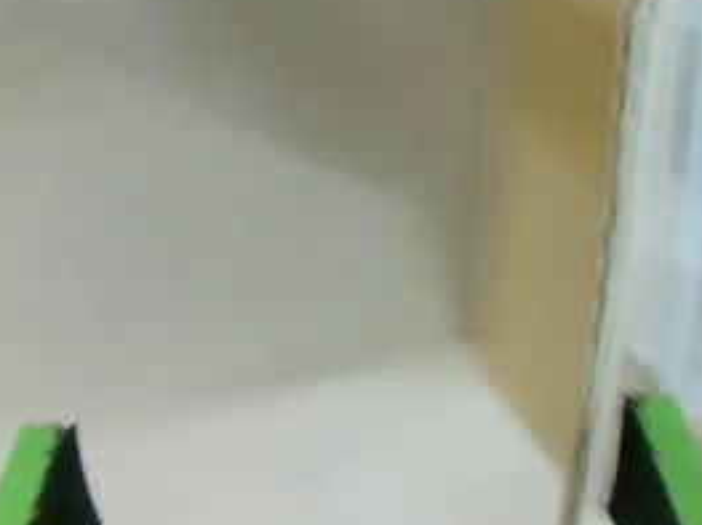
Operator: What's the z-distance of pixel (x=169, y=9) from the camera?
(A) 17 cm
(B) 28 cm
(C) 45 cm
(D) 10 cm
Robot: B
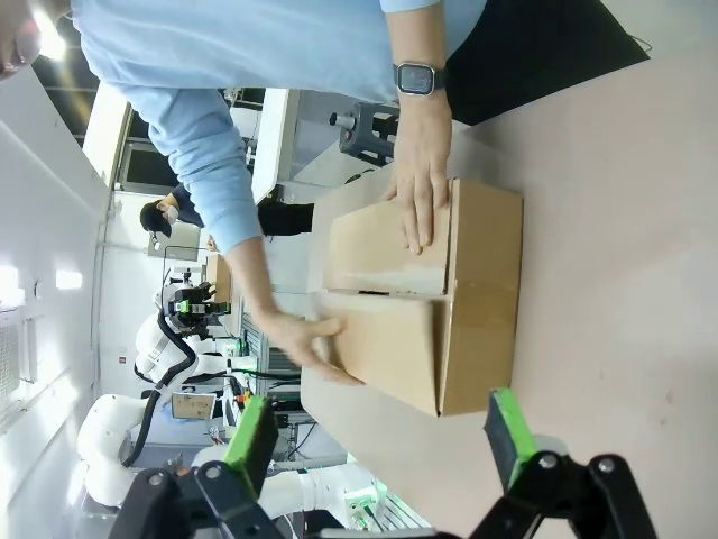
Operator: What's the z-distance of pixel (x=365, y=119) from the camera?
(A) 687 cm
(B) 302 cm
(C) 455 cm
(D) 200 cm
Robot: D
